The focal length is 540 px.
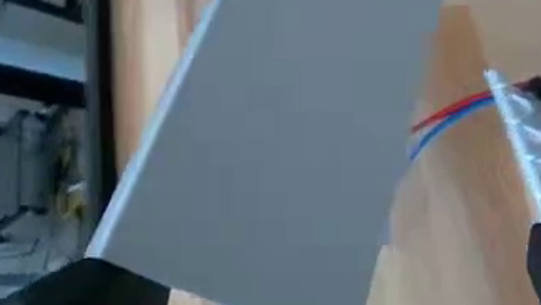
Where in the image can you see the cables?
[466,110]

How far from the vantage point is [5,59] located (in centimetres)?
188.6

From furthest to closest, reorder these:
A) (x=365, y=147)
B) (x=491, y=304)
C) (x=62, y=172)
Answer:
(x=62, y=172), (x=491, y=304), (x=365, y=147)

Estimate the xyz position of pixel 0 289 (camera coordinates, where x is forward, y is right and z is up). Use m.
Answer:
(2.817, -1.366, -0.694)

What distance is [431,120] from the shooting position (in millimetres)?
275

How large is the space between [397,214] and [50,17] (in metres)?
2.495

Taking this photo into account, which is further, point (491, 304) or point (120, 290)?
point (491, 304)

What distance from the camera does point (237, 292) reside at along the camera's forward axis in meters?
0.089

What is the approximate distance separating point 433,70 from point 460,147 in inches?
1.73

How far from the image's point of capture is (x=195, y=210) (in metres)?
0.091

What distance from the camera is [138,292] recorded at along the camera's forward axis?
0.297 ft

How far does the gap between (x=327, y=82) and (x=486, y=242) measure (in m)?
0.179

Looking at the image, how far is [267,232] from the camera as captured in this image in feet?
0.302

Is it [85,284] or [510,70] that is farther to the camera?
[510,70]

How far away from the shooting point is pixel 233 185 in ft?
0.305

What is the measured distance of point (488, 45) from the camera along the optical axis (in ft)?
0.836

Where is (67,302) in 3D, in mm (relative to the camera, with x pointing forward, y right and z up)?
(72, -26, -20)

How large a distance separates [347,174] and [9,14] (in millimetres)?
2619
